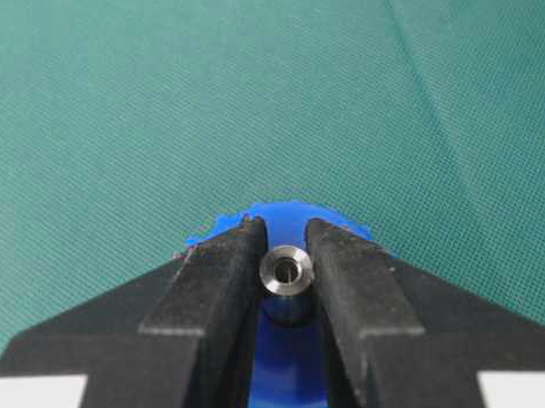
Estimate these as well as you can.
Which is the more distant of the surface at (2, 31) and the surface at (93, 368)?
The surface at (2, 31)
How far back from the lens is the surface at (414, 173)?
234 millimeters
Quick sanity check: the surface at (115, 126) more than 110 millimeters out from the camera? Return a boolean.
True
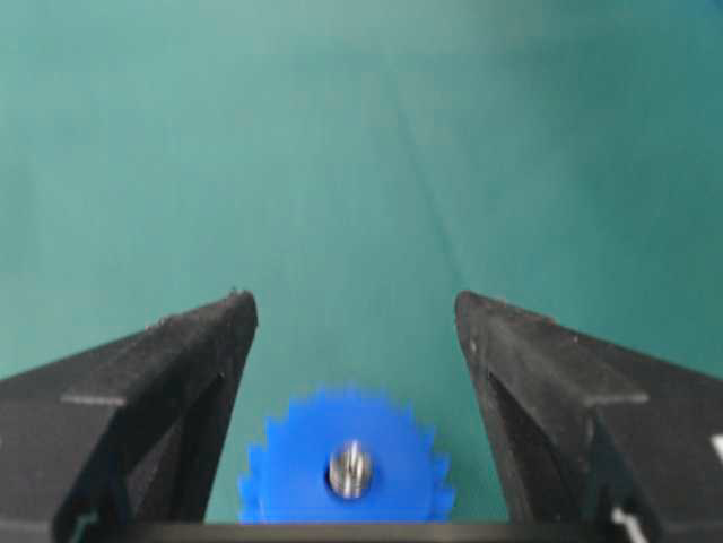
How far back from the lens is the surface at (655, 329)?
284 millimeters
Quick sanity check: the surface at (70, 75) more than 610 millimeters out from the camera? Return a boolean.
False
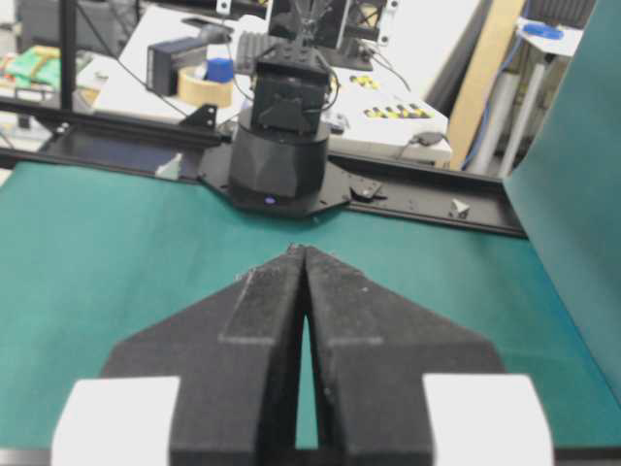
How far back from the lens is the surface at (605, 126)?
645 millimeters
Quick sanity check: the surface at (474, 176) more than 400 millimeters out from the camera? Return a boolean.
True
